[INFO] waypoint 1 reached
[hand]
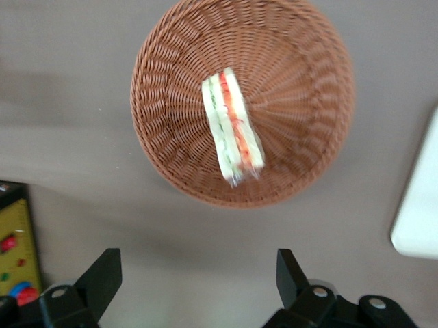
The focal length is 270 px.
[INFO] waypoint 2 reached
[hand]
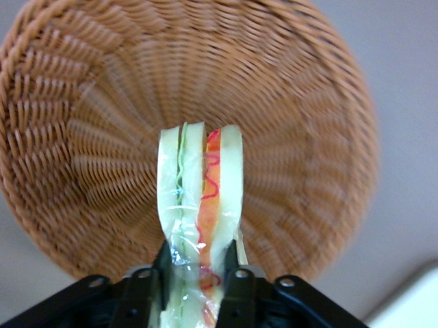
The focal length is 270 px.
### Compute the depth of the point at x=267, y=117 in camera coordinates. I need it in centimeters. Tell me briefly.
The depth of the point at x=267, y=117 is 22.7cm.

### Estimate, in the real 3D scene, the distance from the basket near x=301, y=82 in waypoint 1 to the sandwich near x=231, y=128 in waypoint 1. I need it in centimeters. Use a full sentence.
The estimated distance from the sandwich near x=231, y=128 in waypoint 1 to the basket near x=301, y=82 in waypoint 1 is 13.6cm.

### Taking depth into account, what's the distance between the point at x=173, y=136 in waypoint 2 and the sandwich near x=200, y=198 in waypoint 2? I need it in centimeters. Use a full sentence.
The vector from the point at x=173, y=136 in waypoint 2 to the sandwich near x=200, y=198 in waypoint 2 has a length of 3.6cm.

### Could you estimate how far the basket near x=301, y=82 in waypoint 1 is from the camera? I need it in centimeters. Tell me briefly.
The depth of the basket near x=301, y=82 in waypoint 1 is 37.5cm.

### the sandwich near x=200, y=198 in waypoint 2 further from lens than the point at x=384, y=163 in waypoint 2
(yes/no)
no

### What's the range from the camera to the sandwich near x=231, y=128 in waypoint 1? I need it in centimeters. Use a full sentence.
Measured from the camera, the sandwich near x=231, y=128 in waypoint 1 is 32.0cm away.

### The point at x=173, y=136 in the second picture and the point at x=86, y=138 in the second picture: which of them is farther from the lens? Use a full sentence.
From the camera's viewpoint, the farther of the point at x=173, y=136 in the second picture and the point at x=86, y=138 in the second picture is the point at x=86, y=138 in the second picture.

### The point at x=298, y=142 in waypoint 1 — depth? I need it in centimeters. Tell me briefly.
The depth of the point at x=298, y=142 in waypoint 1 is 40.1cm.

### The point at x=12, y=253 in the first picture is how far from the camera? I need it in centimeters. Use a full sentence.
The distance between the lens and the point at x=12, y=253 in the first picture is 45.9cm.

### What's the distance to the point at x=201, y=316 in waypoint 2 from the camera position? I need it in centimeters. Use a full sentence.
The point at x=201, y=316 in waypoint 2 has a depth from the camera of 13.9cm.

